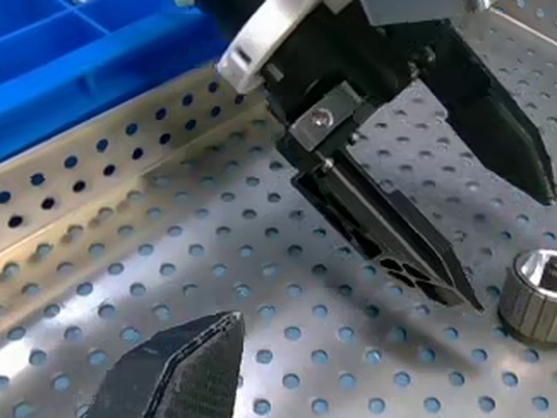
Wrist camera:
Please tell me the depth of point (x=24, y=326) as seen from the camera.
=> roughly 26.4 centimetres
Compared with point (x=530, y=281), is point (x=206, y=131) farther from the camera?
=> yes
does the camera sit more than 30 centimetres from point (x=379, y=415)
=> no
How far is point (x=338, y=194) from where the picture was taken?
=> roughly 23.4 centimetres
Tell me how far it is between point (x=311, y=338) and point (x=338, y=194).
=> roughly 6.2 centimetres
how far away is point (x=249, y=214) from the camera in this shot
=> roughly 30.2 centimetres
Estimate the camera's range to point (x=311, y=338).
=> roughly 26.0 centimetres
